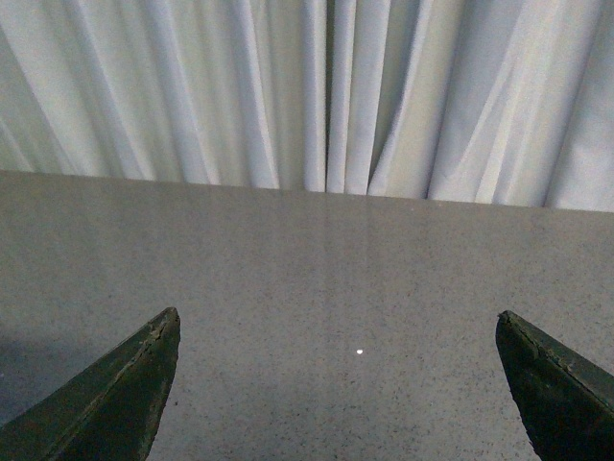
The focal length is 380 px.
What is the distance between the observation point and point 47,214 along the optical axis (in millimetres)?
642

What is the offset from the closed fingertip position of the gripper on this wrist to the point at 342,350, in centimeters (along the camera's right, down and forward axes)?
(2.7, 9.3, 28.3)

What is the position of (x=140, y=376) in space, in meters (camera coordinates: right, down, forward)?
(-0.035, 0.029, 0.079)

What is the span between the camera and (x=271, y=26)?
1.845 feet

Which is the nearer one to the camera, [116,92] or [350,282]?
[350,282]

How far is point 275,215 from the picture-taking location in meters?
0.62

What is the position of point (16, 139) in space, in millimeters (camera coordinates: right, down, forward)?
(-590, -194, 769)

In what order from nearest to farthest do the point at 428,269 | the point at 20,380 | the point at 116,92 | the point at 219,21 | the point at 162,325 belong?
the point at 162,325 → the point at 20,380 → the point at 428,269 → the point at 219,21 → the point at 116,92

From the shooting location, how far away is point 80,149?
0.76 m

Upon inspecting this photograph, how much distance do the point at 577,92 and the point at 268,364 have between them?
21.37 inches

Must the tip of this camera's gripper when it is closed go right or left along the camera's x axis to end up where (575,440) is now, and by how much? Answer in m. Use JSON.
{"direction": "right", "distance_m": 0.044}

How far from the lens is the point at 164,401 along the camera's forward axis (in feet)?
0.30

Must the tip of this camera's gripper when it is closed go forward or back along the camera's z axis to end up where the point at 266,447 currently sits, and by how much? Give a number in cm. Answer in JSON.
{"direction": "forward", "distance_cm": 20.3}

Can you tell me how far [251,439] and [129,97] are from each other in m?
0.61

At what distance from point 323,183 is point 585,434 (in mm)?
620

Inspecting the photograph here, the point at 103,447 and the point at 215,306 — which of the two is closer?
the point at 103,447

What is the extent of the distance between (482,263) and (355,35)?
1.146 ft

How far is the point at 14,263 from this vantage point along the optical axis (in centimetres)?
52.2

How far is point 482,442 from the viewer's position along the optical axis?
300mm

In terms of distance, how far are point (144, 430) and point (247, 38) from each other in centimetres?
57.0

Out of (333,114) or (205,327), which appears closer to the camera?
(205,327)

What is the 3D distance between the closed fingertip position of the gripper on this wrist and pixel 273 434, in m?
0.26

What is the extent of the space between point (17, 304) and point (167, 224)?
22.2 centimetres

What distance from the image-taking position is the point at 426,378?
351mm

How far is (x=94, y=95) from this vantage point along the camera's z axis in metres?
0.69

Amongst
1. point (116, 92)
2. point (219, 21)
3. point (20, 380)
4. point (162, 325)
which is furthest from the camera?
point (116, 92)

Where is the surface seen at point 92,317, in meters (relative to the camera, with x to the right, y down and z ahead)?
(-0.245, 0.094, 0.433)
